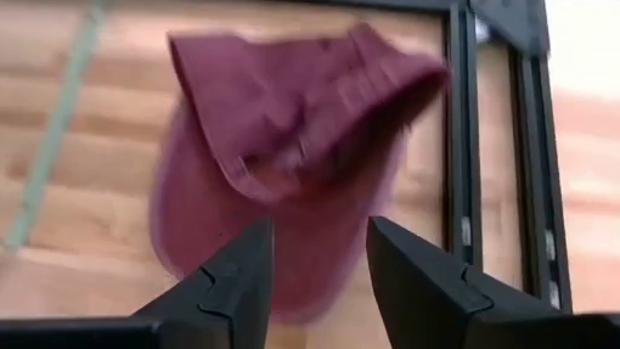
Query: Depth order question: does the point at x=163, y=230 come after the point at x=74, y=123 going away from the camera? (yes/no)
Result: no
Query: how far between the point at x=83, y=141 and the hat at x=287, y=152
(in cm) Tell me briefly.
Result: Just about 16.8 centimeters.
Query: When you look at this picture and think about how far things are from the camera, which would you say is nearer, the point at x=328, y=110 or the point at x=406, y=264? Tell me briefly.
Result: The nearer one is the point at x=406, y=264.
Query: Depth check: is the hat at x=287, y=152 in front of the point at x=411, y=272 from the camera's point of view? (yes/no)
Result: no
Query: What's the camera depth reading for the point at x=432, y=40 in cm? Tell me briefly.
Result: Roughly 34.6 centimeters from the viewpoint.
